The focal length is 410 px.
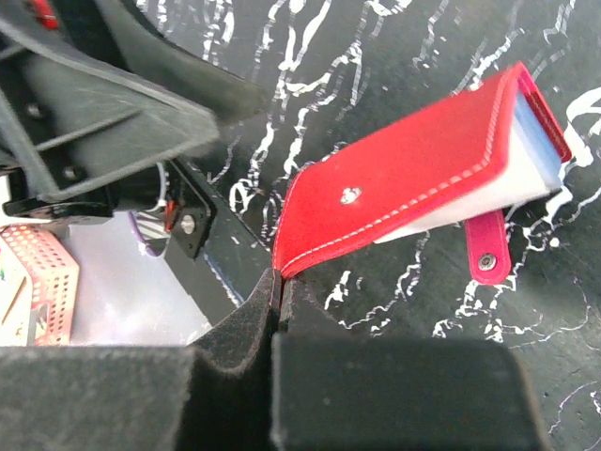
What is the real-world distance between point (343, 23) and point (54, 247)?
0.657 metres

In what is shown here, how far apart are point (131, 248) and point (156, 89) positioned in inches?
16.60

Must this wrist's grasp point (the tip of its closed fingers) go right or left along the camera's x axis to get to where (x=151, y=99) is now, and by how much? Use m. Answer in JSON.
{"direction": "left", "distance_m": 0.057}

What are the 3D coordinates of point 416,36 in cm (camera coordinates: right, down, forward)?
(7.0, -11.5, 24.6)

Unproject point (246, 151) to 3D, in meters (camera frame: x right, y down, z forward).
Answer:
(-0.048, -0.066, 0.365)

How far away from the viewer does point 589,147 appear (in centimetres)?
19.0

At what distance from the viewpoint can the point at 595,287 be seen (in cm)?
19.2

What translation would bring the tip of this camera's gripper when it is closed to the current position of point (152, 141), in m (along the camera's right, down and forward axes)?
(-0.060, -0.056, 0.032)

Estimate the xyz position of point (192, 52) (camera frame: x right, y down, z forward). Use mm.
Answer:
(-109, -175, 412)

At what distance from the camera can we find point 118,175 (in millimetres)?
186

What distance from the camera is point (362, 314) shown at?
11.42 inches

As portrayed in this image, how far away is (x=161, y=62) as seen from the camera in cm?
24.8

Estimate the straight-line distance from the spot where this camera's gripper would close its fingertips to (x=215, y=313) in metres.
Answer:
0.288

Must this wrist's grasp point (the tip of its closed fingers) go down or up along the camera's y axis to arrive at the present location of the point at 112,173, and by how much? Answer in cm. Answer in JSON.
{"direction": "up", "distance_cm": 4.3}

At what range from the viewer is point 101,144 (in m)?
0.185

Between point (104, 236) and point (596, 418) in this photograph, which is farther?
point (104, 236)

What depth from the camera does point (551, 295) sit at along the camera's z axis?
0.205m

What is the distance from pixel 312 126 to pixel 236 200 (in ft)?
0.366

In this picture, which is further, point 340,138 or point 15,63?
point 340,138

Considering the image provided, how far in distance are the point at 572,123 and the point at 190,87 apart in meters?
0.210

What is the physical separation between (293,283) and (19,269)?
2.491 ft

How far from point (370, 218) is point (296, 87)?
23.3cm

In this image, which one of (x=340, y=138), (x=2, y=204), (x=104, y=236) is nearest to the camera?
(x=340, y=138)

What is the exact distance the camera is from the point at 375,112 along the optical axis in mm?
269

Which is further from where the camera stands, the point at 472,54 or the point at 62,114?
the point at 472,54

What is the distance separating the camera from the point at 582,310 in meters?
0.196

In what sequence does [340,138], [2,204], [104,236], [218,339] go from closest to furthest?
[218,339], [340,138], [2,204], [104,236]
